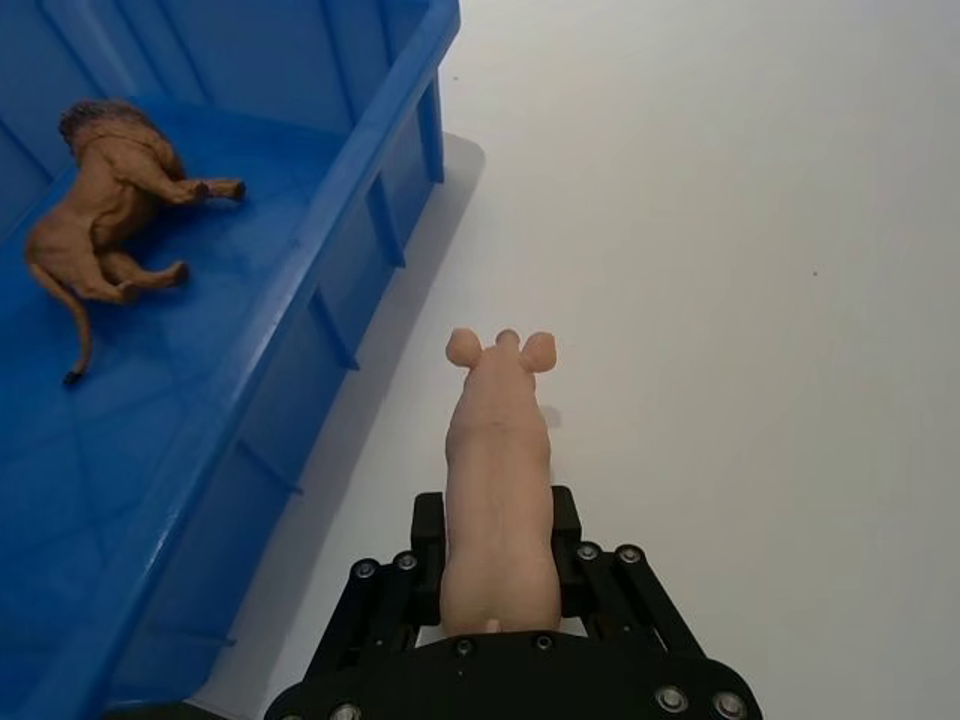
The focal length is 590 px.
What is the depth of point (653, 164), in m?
0.261
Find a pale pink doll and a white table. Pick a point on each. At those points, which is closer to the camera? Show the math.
Pale pink doll: at (498, 480), depth ≈ 15.0 cm
White table: at (720, 227), depth ≈ 24.4 cm
Comparison: 15.0 < 24.4
Answer: pale pink doll
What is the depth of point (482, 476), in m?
0.151
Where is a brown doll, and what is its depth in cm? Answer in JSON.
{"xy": [114, 201], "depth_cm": 21.5}
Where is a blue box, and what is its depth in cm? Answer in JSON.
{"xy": [308, 255], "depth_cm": 15.2}
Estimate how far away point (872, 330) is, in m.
0.220
